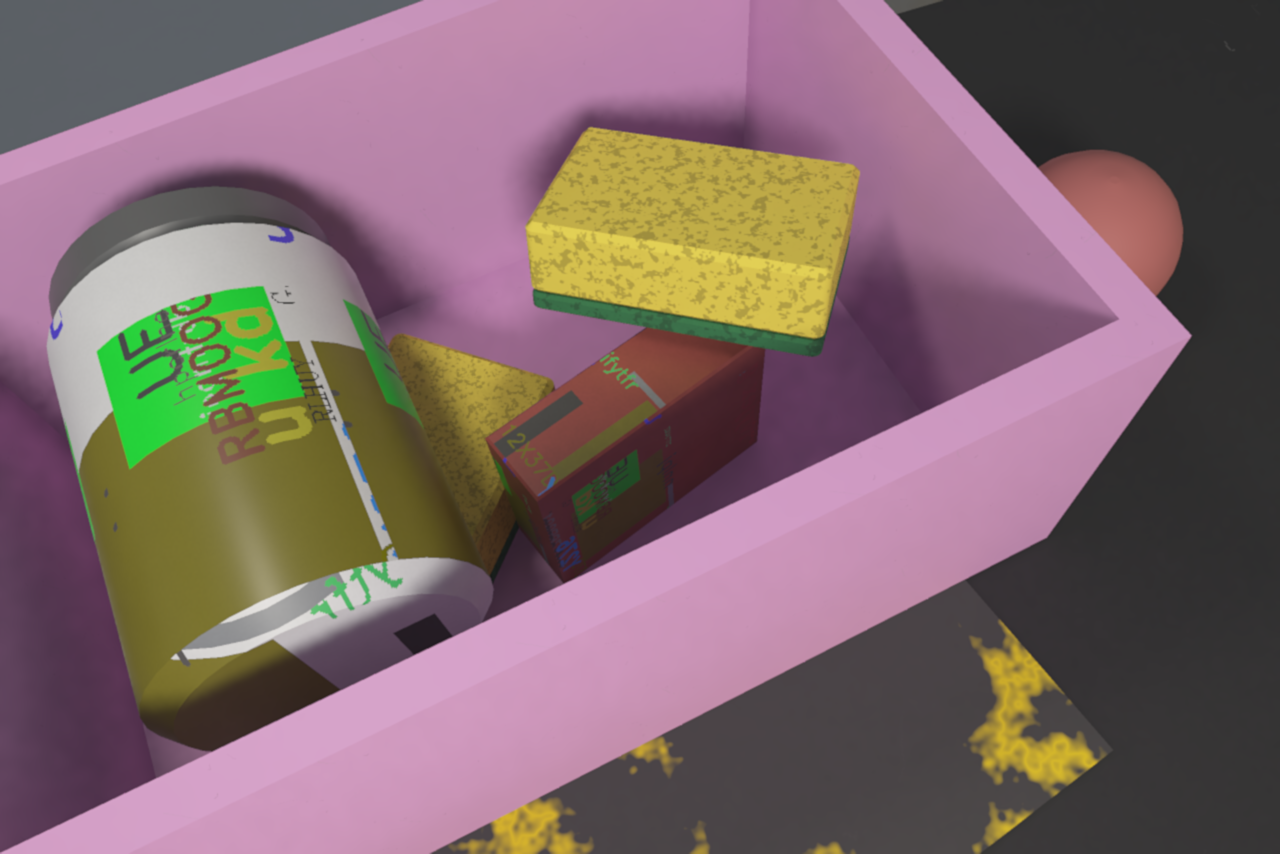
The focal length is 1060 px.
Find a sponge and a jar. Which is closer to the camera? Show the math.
Sponge: at (694, 239), depth ≈ 28.8 cm
Jar: at (249, 464), depth ≈ 24.3 cm
Depths: 24.3 < 28.8
Closer to the camera: jar
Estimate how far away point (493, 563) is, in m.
0.344
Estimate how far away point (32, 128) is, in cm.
156.7
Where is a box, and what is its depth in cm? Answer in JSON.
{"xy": [626, 442], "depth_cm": 30.1}
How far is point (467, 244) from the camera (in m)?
0.395
